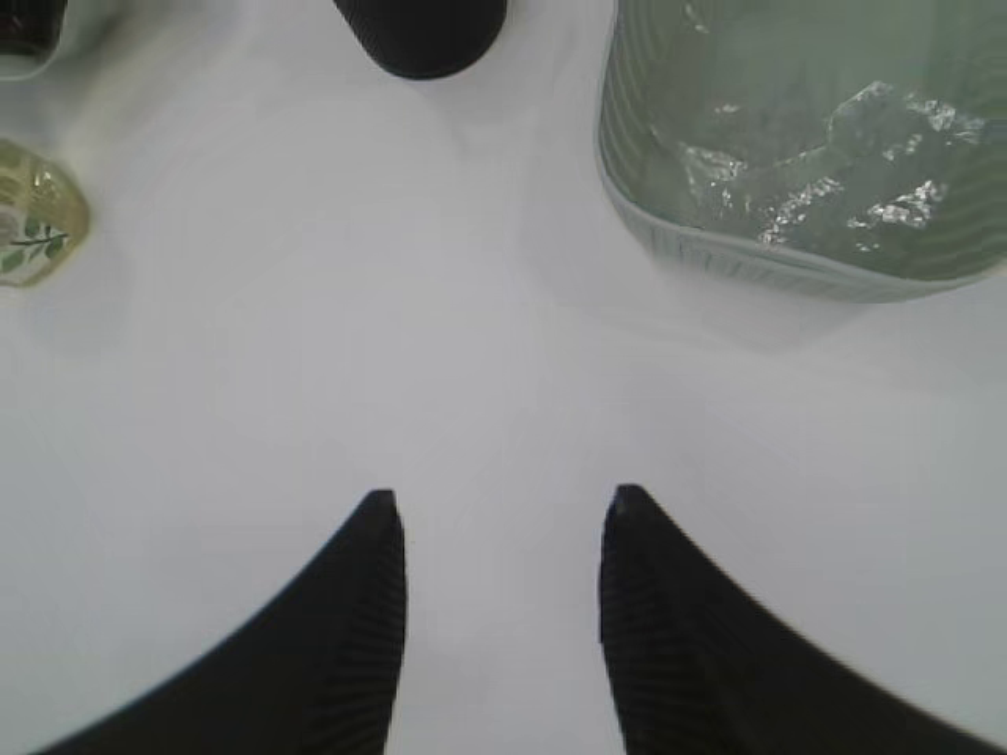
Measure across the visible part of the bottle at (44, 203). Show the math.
Physical size ≈ 6.0 cm
Endpoints: (44, 158), (44, 277)
Size in the image = 277 - 158 = 119 px
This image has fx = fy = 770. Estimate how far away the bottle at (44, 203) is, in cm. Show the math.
Distance = focal length * physical size / size in the image = 770 * 6.0 / 119 = 38.8 cm
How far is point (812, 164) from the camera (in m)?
0.33
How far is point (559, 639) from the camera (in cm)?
33.6
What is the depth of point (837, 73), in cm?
33.8
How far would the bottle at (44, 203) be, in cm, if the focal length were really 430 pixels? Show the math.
Distance = focal length * physical size / size in the image = 430 * 6.0 / 119 = 21.7 cm
